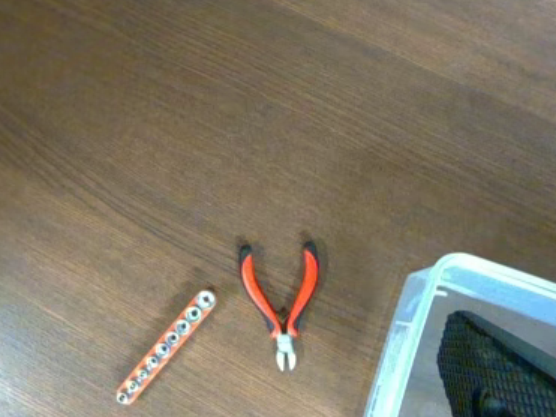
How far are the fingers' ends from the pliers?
14 inches
